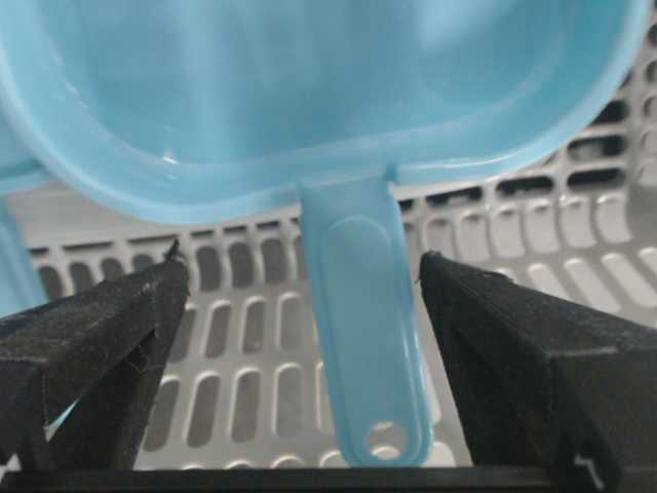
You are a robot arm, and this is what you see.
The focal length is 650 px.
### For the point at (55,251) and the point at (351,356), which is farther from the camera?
The point at (55,251) is farther.

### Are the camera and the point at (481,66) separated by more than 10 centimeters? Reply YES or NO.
YES

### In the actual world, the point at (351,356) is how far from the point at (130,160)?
Close to 7.4 centimeters.

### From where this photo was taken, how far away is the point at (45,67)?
15.6 centimeters or so.

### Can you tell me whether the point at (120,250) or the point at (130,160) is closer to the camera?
The point at (130,160) is closest.

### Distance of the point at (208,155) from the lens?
Depth: 17.2 centimeters.

